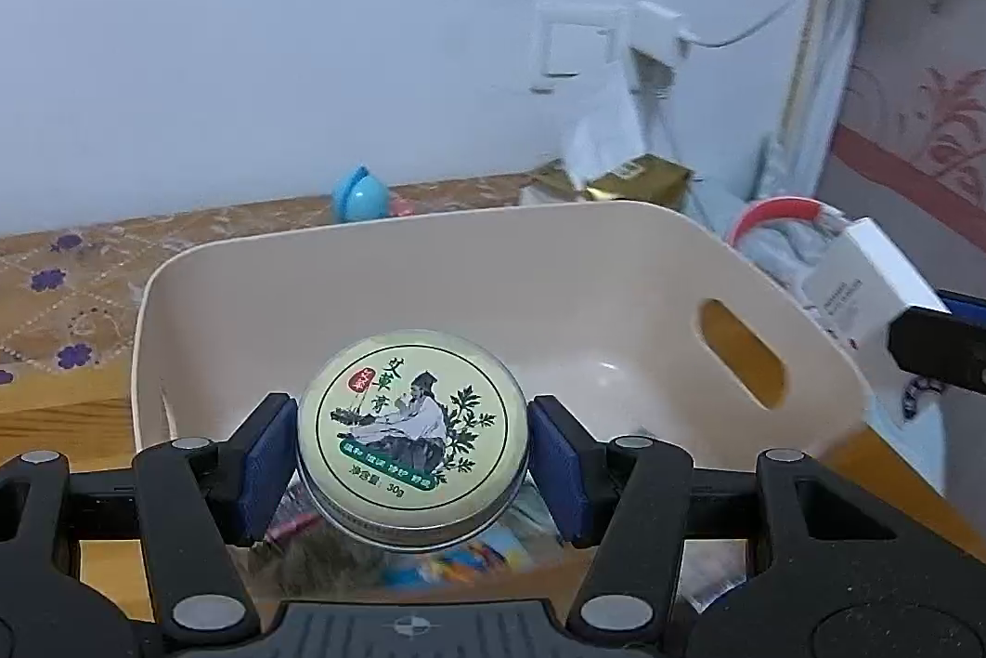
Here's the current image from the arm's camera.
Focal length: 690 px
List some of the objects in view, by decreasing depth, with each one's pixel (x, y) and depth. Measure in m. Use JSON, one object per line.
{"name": "white power adapter", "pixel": [654, 30], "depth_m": 0.629}
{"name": "blue toy", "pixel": [360, 195], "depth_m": 0.514}
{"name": "white plastic bin", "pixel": [594, 308], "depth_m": 0.421}

